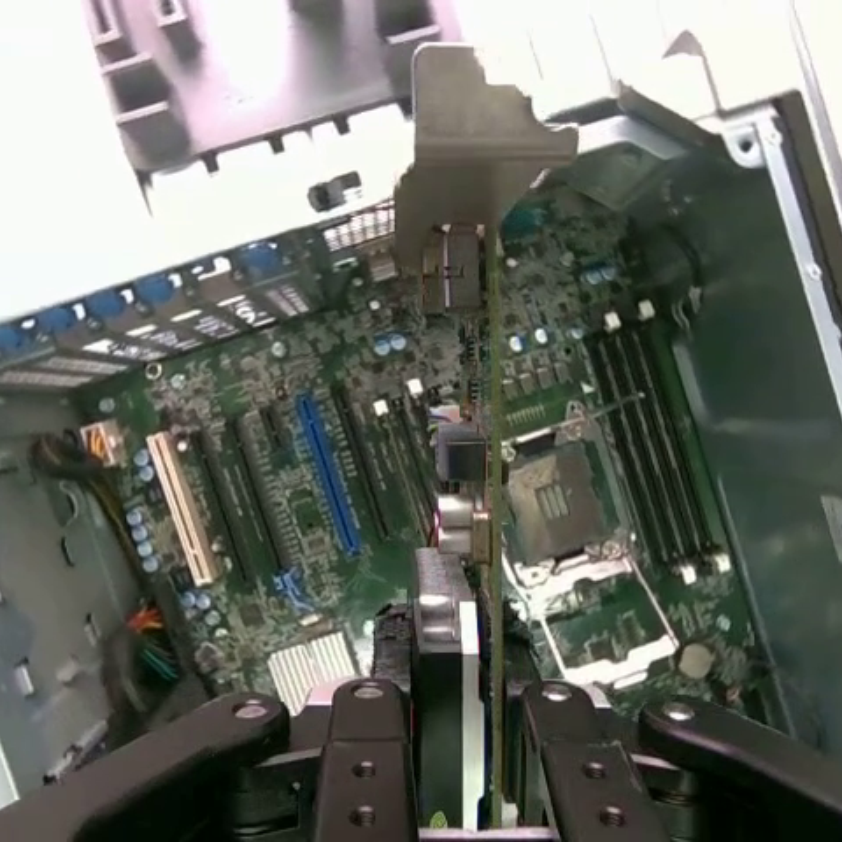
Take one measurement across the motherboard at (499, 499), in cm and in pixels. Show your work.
True span ≈ 30.5 cm
Endpoints: (181, 615), (691, 430)
Apparent span = √((691 − 181)² + (615 − 430)²) = 543 px
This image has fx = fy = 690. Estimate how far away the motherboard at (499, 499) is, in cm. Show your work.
Depth = focal length × true span / apparent span = 690 × 30.5 / 543 = 38.8 cm
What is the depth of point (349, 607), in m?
0.390
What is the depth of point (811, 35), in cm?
41.1
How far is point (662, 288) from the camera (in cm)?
38.2
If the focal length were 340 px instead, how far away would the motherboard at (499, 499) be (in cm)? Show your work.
Depth = focal length × true span / apparent span = 340 × 30.5 / 543 = 19.1 cm
